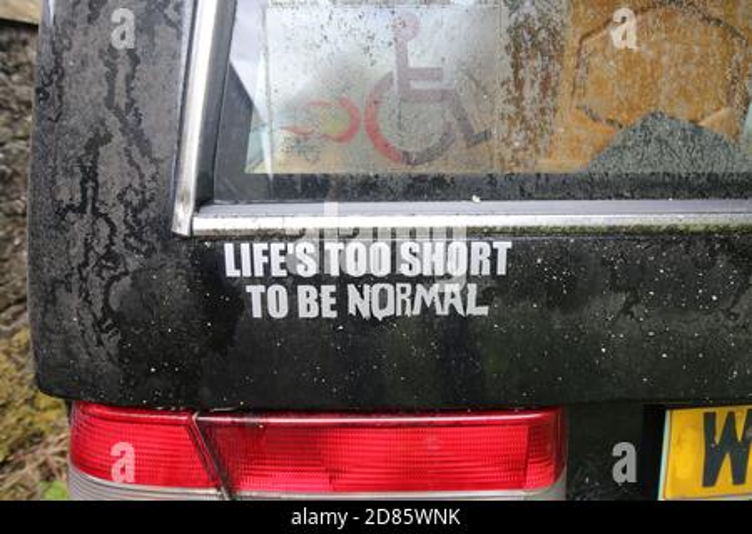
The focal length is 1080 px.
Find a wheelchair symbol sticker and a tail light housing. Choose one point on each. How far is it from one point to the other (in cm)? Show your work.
Wheelchair symbol sticker: at (403, 92), depth ≈ 110.1 cm
Tail light housing: at (315, 454), depth ≈ 110.5 cm
Difference in the image plane ≈ 38.1 cm
Depth difference = 110.5 - 110.1 = 0.4 cm
Distance = √(difference in the image plane² + depth difference²) = √(38.1² + 0.4²) = 38.1 cm
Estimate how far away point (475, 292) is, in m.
1.080
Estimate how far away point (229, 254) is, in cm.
107.6
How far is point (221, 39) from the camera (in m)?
1.086
